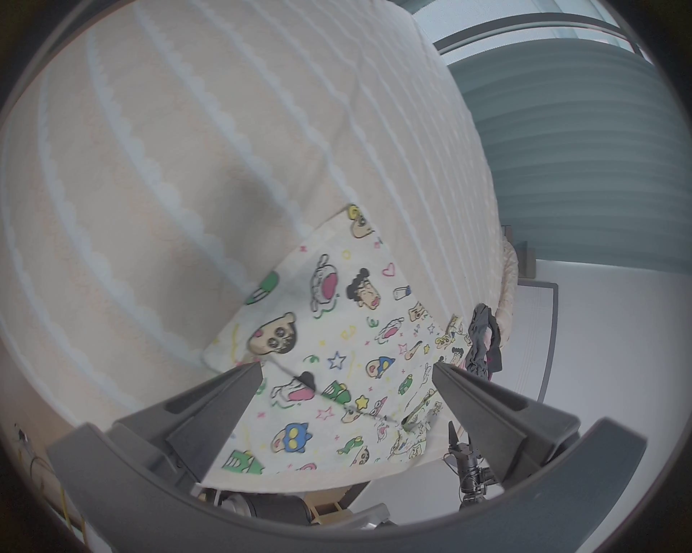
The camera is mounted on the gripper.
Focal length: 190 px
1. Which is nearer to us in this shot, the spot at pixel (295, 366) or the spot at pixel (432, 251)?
the spot at pixel (295, 366)
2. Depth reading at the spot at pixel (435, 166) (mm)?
roughly 355 millimetres
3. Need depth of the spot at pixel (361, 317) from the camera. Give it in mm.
roughly 240 millimetres
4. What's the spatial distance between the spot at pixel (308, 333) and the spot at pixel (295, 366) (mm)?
roughly 38 millimetres
